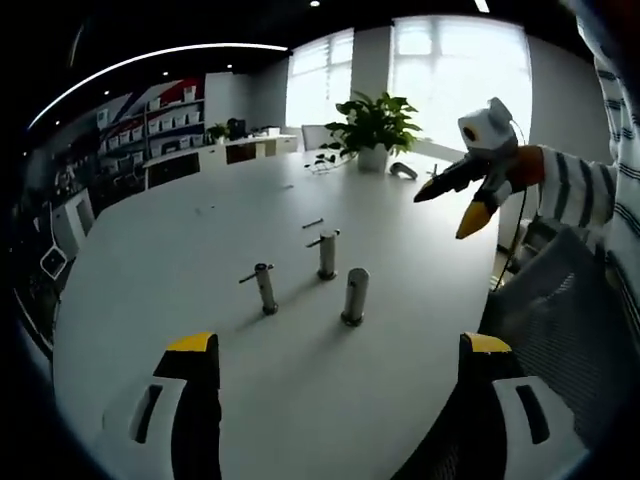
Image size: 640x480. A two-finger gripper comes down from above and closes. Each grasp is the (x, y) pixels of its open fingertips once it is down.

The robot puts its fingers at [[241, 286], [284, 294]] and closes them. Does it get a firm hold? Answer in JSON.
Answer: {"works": true}

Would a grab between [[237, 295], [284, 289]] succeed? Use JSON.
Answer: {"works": true}

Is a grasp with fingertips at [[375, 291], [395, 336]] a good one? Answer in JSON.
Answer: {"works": false, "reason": "slips"}

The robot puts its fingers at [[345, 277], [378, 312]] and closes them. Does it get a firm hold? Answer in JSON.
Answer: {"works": true}

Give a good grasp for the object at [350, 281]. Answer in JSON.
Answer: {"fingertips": [[345, 287], [366, 305]]}

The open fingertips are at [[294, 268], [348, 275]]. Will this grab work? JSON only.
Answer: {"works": false, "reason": "slips"}

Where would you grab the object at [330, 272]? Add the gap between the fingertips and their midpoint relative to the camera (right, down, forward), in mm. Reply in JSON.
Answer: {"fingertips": [[307, 257], [339, 254]], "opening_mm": 41, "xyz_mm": [-14, 14, 268]}

